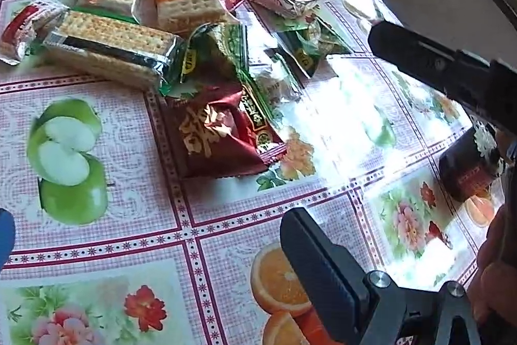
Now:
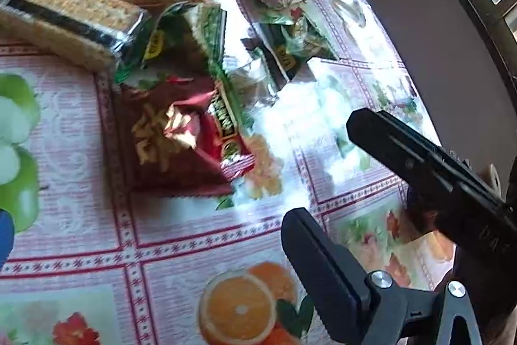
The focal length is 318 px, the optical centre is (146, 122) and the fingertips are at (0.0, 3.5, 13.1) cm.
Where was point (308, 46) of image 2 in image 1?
[322, 45]
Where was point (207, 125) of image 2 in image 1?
[240, 120]
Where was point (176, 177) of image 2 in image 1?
[220, 161]
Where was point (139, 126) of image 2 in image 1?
[184, 126]
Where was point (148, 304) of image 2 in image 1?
[206, 274]
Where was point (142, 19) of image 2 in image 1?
[176, 43]
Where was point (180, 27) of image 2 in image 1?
[208, 44]
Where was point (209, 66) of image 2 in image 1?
[238, 74]
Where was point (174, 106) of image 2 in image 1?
[210, 105]
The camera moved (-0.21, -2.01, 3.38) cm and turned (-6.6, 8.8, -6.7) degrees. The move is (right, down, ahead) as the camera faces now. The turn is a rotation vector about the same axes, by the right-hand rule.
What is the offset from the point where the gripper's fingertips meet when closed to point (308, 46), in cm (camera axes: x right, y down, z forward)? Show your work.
Same point in image 1: (322, 45)
Lens distortion: too large to triangulate
Depth by eye ≈ 21.8 cm
Right of the camera ≈ 12.5 cm
Down from the camera ≈ -5.8 cm
From the fingertips = (right, down, depth) − fingertips = (12.5, -5.8, 21.8) − (0.0, 3.5, 13.1) = (12.5, -9.3, 8.7) cm
Between the fingers? no
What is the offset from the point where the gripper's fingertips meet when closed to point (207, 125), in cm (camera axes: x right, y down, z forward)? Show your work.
Same point in image 1: (240, 120)
Lens distortion: small
Without the rotation = (240, 120) rotated by (6.6, -8.8, 6.7) degrees = (191, 92)
Parallax in y = 92 − 125 = -33 px
Pixels from centre = 92 − 122 = -30 px
Depth = (focal length × move down − pixels from centre × move ahead) ÷ parallax = (318 × (-2.01) − (-30) × 3.38) ÷ (-33) = (-639.18 − (-101.4)) ÷ (-33) = -537.78 ÷ (-33) = 16.3 cm
Right of the camera = (x − centre x) × depth ÷ focal length = (207 − 146) × 16.3 ÷ 318 = 3.1 cm
Down from the camera = (y − centre y) × depth ÷ focal length = (125 − 122) × 16.3 ÷ 318 = 0.2 cm
From the fingertips = (right, down, depth) − fingertips = (3.1, 0.2, 16.3) − (0.0, 3.5, 13.1) = (3.1, -3.3, 3.2) cm
Between the fingers? no
